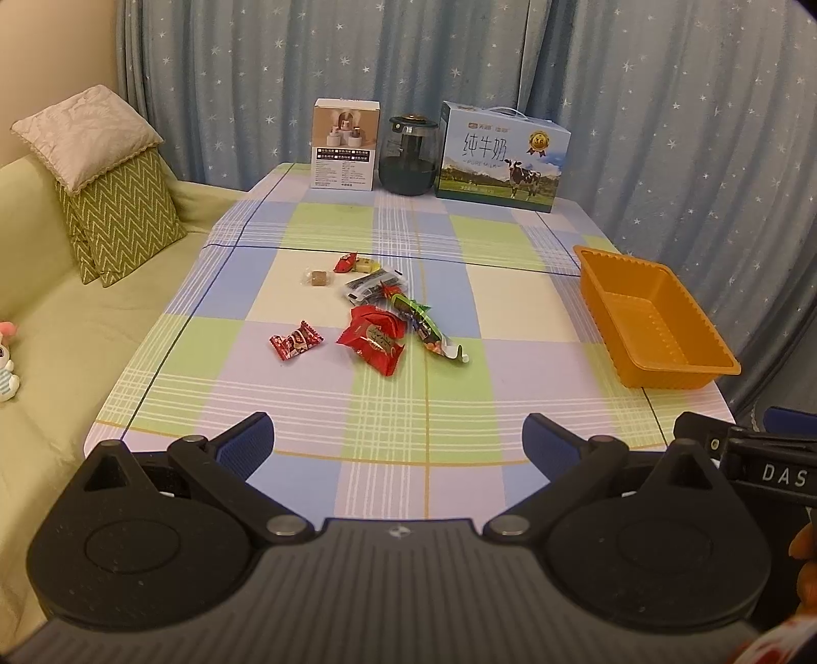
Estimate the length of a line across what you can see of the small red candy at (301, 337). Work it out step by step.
True size: about 5.2 cm
Opposite edges: (275, 351), (316, 330)
Size in pixels = sqrt((316 - 275)^2 + (351 - 330)^2) = 46 px
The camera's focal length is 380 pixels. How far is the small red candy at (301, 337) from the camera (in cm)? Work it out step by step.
Distance = focal length * true size / size in pixels = 380 * 5.2 / 46 = 43.0 cm
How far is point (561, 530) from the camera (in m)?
0.055
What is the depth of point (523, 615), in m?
0.039
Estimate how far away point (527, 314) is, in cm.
51.6
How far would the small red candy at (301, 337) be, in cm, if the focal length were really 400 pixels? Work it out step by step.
Distance = focal length * true size / size in pixels = 400 * 5.2 / 46 = 45.2 cm
